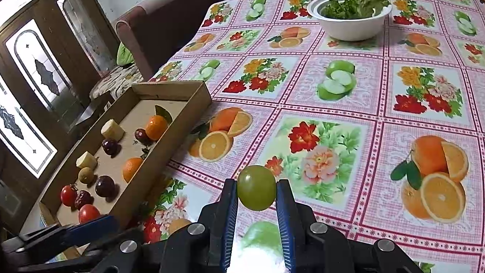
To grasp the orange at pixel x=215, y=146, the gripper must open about 4.3cm.
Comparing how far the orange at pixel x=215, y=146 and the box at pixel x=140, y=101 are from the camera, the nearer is the orange.
